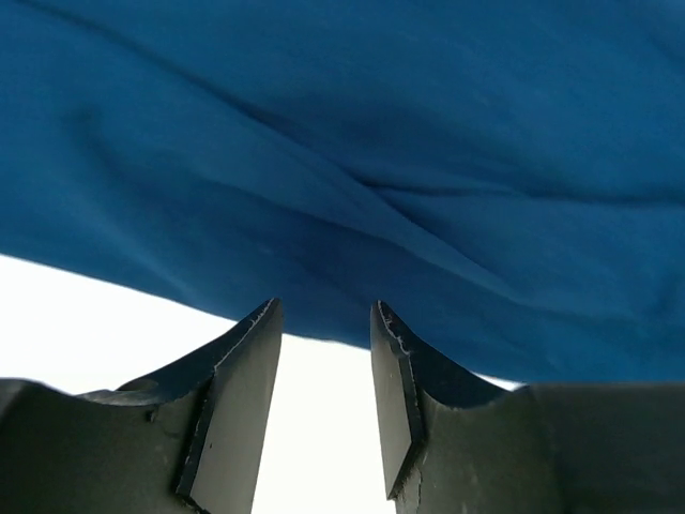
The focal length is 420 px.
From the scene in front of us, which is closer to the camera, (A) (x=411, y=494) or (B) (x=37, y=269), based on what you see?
(A) (x=411, y=494)

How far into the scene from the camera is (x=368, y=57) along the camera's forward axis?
0.540ft

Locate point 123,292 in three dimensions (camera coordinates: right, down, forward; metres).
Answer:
(-0.109, 0.015, 0.207)

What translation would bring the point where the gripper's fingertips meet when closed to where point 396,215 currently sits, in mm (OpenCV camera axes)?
(29, -37, 30)

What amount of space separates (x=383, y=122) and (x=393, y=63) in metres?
0.023

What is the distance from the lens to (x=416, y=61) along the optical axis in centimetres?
16.4

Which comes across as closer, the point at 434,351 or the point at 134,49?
the point at 434,351

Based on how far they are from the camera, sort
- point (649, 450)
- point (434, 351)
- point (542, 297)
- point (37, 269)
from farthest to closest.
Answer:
point (37, 269), point (542, 297), point (434, 351), point (649, 450)

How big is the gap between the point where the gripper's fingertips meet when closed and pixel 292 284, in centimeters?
4.7

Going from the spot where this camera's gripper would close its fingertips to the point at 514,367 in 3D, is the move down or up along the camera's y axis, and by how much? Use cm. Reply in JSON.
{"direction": "down", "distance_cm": 3.3}

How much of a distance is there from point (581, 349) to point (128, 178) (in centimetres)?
22.1

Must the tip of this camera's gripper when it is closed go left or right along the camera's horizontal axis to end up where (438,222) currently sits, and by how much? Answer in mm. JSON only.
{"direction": "right", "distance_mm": 47}

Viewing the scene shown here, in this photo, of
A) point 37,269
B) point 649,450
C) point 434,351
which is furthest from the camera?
point 37,269

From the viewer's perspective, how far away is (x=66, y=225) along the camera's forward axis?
0.196 m

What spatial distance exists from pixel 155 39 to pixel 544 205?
0.175 metres

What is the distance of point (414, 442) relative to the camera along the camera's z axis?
0.068 meters

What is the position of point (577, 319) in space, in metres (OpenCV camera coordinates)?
(0.106, 0.025, 0.189)

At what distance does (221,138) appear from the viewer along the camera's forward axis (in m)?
0.177

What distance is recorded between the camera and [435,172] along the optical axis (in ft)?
0.576

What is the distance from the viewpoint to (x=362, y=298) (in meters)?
0.193

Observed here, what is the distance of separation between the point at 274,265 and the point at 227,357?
10.1cm

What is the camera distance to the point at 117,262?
20.0 cm

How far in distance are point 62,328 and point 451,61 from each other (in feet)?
0.739

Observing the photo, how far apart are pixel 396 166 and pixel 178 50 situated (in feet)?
0.332

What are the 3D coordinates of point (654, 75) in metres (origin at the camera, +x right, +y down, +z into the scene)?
(0.121, -0.073, 0.161)

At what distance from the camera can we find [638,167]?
171mm
